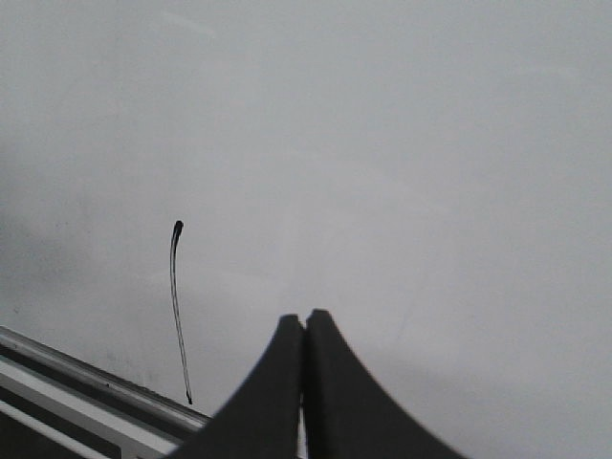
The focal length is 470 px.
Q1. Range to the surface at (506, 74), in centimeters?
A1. 22.7 cm or so.

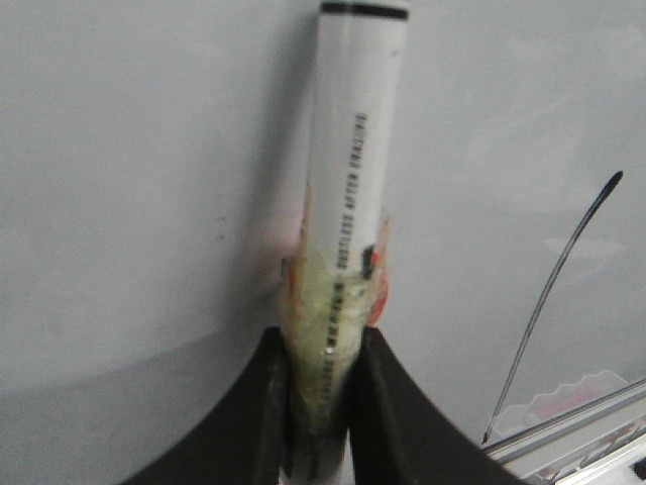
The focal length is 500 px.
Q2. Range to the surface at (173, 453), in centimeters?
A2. 6.7 cm or so.

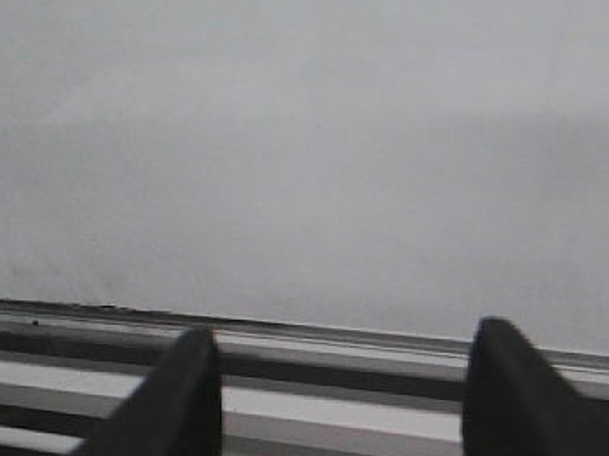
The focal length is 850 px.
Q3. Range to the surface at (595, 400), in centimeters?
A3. 32.2 cm or so.

